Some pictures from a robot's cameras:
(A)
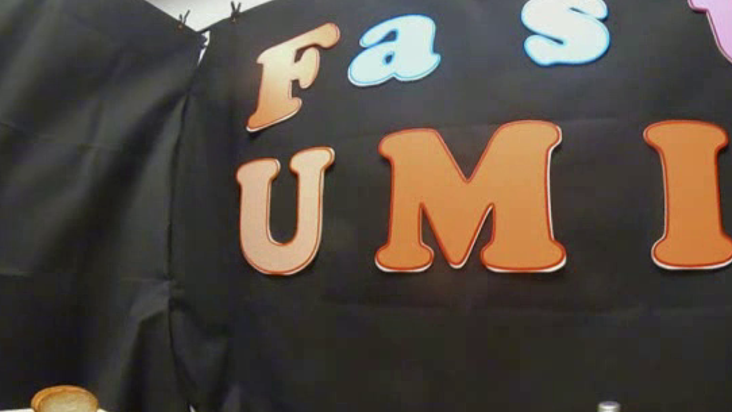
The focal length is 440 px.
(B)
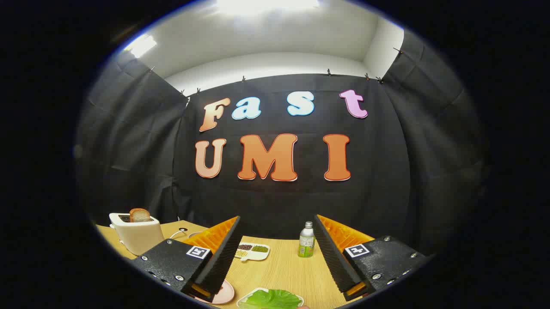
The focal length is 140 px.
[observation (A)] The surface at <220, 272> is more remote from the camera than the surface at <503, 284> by 385 mm.
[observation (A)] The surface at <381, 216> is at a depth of 930 mm.
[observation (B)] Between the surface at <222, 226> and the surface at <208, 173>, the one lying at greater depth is the surface at <208, 173>.
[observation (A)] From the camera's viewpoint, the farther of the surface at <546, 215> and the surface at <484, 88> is the surface at <484, 88>.
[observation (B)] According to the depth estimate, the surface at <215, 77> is 1273 mm from the camera.
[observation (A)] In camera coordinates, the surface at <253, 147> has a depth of 1192 mm.
